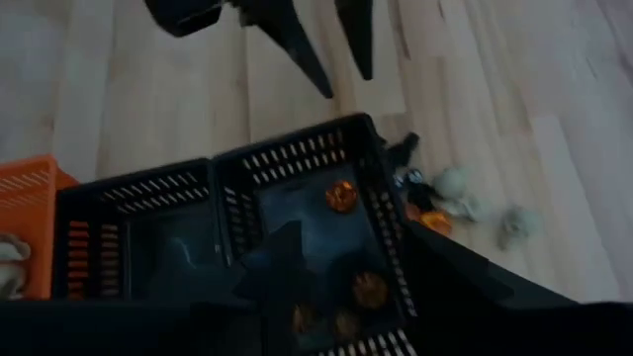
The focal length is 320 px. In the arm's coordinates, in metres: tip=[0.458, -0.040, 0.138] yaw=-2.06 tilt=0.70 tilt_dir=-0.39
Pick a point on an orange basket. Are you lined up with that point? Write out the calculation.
Orange basket: pixel (34, 178)
Where the gripper would land if it went straight down: (348, 266)
Error right in the picture ≈ -0.231 m
Error up in the picture ≈ 0.059 m
Picture right, in the arm's axes = (cos(yaw), sin(yaw)) = (cos(-2.06), sin(-2.06)) = (-0.470, -0.883)
Picture up, in the arm's axes = (-sin(yaw), cos(yaw)) = (0.883, -0.470)
Move = error right * picture right + error up * picture up = -0.231 * (-0.470, -0.883) + 0.059 * (0.883, -0.470) = (0.161, 0.176) m
Target = tip + move = (0.458, -0.040) + (0.161, 0.176) = (0.619, 0.136) m
Length of the move = sqrt(0.161^2 + 0.176^2) = 0.239 m
Lined up (within 0.02 m)? 0.239 >= 0.02, so no
